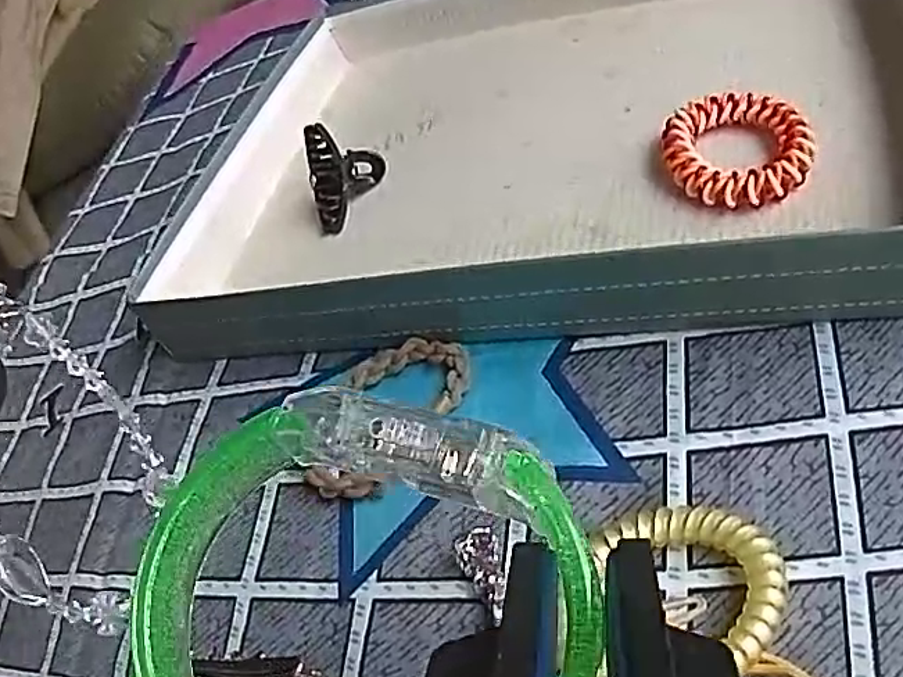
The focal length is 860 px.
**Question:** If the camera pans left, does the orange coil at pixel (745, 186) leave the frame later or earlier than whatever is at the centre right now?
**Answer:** earlier

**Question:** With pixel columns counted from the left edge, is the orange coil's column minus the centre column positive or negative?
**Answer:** positive

